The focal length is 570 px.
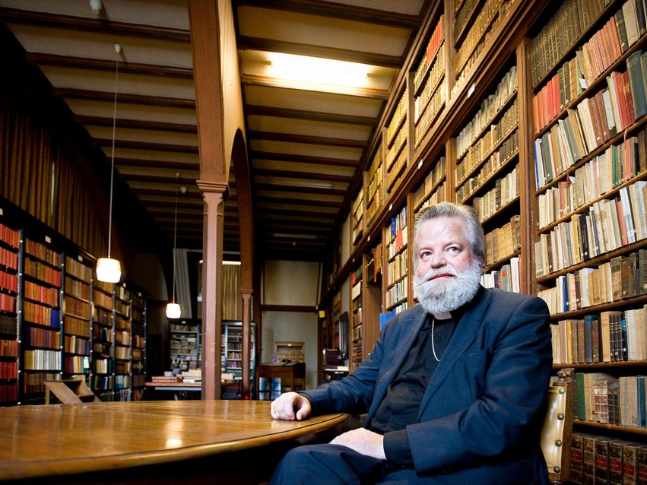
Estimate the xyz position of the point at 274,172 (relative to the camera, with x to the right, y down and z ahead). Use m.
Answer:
(-0.89, -1.27, 10.29)

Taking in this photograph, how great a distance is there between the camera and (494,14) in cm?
390

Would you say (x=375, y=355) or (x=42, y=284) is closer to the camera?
(x=375, y=355)

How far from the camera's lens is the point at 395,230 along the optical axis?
717 cm

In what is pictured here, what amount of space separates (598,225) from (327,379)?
10.1 metres

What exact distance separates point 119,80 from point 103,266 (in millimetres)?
2442

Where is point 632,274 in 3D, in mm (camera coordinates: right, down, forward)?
(1300, 136, 2356)

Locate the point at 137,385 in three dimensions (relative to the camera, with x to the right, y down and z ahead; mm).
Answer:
(-4287, 3299, 13278)

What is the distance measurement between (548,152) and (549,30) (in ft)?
2.35

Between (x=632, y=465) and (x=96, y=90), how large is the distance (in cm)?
761

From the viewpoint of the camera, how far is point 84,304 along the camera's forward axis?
941cm

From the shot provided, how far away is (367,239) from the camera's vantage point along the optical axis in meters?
8.74

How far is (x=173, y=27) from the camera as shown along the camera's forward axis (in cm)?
622

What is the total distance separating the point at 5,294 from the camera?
249 inches

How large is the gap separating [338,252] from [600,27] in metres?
10.7

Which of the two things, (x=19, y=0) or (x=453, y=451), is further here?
(x=19, y=0)

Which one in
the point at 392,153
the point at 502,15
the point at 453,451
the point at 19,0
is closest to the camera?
the point at 453,451

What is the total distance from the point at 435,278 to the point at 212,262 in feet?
12.8

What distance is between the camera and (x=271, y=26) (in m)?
6.19

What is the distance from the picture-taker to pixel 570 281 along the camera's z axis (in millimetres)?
2865

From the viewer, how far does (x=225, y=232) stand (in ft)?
48.6

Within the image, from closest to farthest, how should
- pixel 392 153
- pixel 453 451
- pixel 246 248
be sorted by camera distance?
pixel 453 451, pixel 392 153, pixel 246 248

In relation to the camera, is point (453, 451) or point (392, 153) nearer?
point (453, 451)
